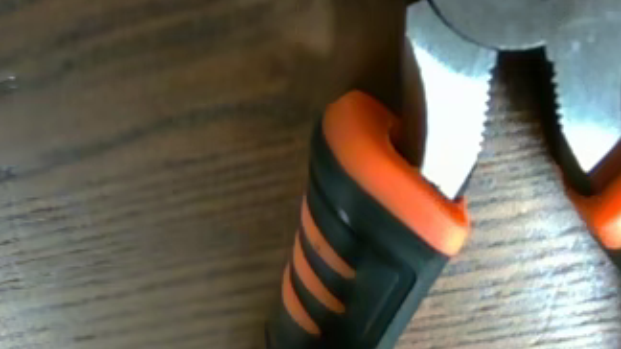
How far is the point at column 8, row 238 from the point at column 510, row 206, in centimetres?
About 6.6 centimetres
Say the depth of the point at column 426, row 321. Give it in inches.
About 3.4 inches
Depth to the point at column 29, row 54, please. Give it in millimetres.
About 71 millimetres
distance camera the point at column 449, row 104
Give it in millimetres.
About 64 millimetres
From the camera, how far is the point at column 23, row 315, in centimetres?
About 8.9 centimetres
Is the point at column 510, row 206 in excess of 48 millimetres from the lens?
Yes
